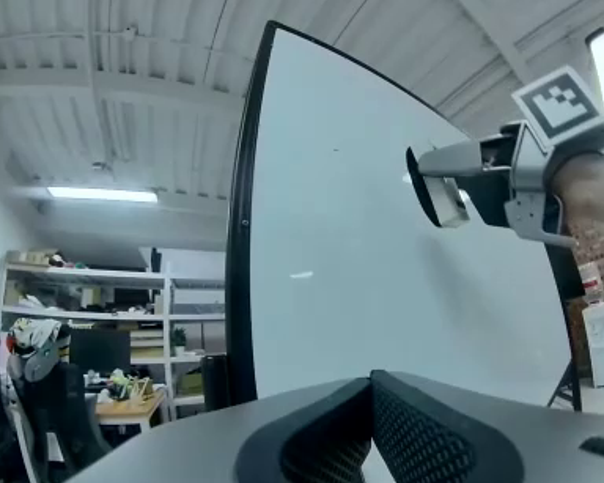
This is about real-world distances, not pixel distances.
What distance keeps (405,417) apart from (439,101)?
2.29 meters

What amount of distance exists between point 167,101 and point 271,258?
1.97m

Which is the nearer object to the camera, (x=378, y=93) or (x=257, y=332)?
(x=257, y=332)

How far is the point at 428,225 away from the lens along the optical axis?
13.46 inches

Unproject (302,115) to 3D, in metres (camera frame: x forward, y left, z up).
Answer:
(0.319, 0.005, 0.175)

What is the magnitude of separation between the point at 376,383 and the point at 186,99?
206.7cm

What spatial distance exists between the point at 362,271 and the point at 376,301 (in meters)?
0.04

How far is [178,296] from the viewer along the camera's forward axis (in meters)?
3.08

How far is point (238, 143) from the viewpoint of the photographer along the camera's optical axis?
0.26 m

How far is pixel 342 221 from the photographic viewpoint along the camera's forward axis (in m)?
0.27

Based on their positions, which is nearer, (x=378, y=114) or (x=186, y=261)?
(x=378, y=114)

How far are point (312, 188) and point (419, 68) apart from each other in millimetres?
1854

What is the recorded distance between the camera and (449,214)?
0.22 m

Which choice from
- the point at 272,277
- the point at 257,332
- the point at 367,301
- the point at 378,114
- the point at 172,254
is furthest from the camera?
the point at 172,254

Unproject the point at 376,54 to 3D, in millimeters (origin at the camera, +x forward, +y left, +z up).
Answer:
(1370, -433, 1307)

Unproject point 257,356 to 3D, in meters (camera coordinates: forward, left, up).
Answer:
(0.184, 0.040, -0.092)

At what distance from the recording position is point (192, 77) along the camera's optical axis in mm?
1582

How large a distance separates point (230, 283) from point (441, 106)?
2253mm

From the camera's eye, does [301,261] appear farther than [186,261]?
No

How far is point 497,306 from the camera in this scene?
352 millimetres

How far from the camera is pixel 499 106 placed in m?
1.47

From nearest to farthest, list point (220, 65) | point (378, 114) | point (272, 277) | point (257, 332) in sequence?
point (257, 332) → point (272, 277) → point (378, 114) → point (220, 65)

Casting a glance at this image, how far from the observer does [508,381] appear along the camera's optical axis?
0.941ft
